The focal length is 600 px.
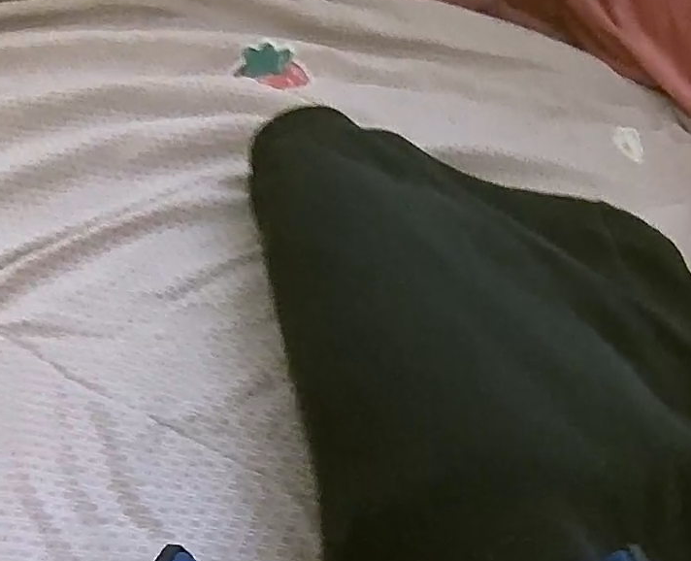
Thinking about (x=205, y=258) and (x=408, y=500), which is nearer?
(x=408, y=500)

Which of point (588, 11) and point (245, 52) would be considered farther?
point (588, 11)

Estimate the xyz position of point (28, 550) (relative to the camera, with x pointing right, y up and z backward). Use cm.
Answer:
(-9.7, -7.4, -14.6)

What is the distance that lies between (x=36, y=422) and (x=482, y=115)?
13.80 inches

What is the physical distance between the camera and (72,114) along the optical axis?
30.3 centimetres

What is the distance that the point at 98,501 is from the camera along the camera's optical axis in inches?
6.47

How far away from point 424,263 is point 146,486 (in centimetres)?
11.0

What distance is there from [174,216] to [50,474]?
13.4cm

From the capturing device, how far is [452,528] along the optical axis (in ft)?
0.396

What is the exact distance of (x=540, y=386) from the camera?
148 millimetres

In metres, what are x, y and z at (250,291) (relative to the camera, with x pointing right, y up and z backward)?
(-0.039, -0.004, -0.246)

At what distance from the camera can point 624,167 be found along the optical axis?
41.9 centimetres

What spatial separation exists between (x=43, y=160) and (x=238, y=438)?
18.2cm

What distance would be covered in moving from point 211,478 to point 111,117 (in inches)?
8.60

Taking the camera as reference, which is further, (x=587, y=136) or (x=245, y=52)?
(x=587, y=136)

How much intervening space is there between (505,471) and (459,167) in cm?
24.5

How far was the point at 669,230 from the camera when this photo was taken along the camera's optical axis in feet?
1.223

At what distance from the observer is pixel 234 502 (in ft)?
0.568

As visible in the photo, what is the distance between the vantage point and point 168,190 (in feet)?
0.915

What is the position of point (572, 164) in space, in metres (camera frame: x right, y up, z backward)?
(0.153, 0.085, -0.390)

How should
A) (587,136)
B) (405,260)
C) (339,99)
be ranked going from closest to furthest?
(405,260)
(339,99)
(587,136)

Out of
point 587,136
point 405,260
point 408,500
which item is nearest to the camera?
point 408,500

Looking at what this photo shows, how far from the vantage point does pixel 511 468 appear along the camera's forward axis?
0.127 meters
